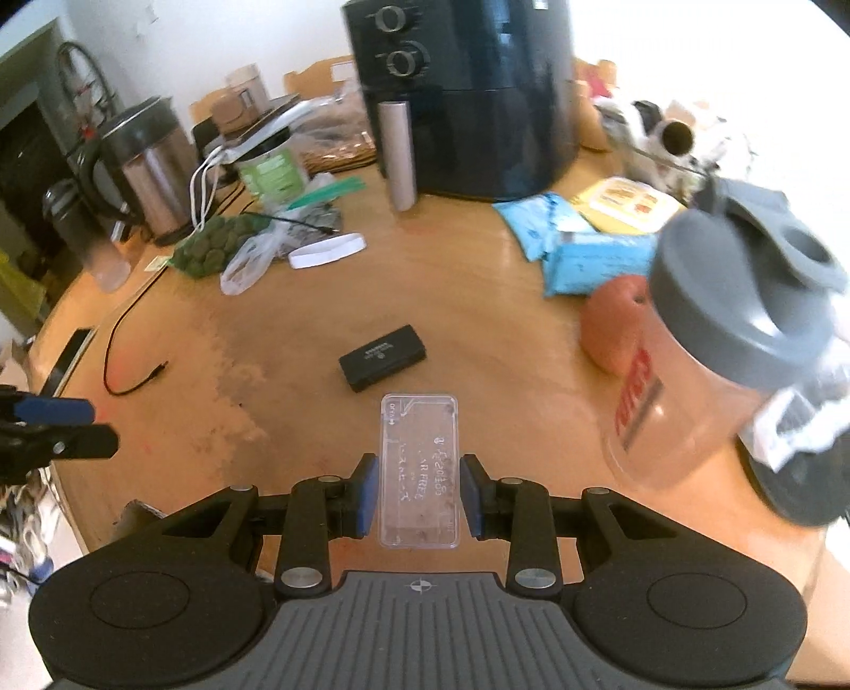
**What would a ruler say the black box at (x=397, y=351) is, lengthwise (centimetres)? Leave out the unit.**
6.9

**I want to know how far the black air fryer at (x=482, y=72) is from the camera. Report lengths in centimetres. Leave out the unit.**
32.5

**What's the range from the camera to the black box at (x=397, y=351) (centimetres)? Leave out the unit.**
32.8

